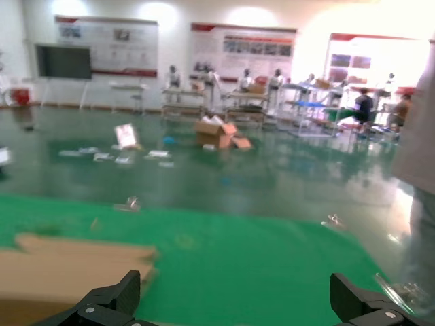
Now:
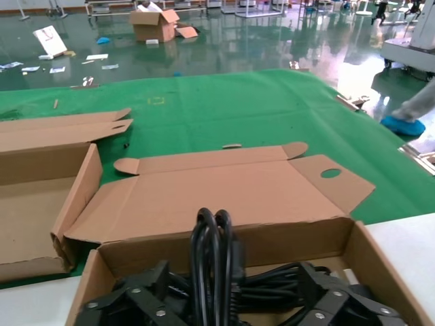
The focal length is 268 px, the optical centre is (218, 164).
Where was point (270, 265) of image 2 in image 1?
out of view
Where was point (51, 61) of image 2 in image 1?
[120, 151]
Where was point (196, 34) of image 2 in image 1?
[249, 145]
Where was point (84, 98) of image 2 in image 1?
[120, 222]
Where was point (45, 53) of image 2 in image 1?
[117, 144]
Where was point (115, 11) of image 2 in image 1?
[185, 116]
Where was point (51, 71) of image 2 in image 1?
[116, 160]
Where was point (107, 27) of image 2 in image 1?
[174, 127]
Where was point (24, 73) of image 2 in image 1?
[94, 158]
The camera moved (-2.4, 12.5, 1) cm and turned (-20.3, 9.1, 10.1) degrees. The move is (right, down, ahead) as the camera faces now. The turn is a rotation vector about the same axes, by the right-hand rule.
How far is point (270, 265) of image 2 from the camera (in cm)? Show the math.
In image 1: out of view, so can't triangulate
Depth by eye ~ 28.2 cm
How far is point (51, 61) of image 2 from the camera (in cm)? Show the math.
In image 1: (120, 151)
Lens distortion: small
Without the rotation = (120, 151) rotated by (20.3, -9.1, -10.1) degrees = (48, 70)
Disparity in y = 70 - 61 = 9 px, too small to triangulate
Depth by eye ~ 333.1 cm
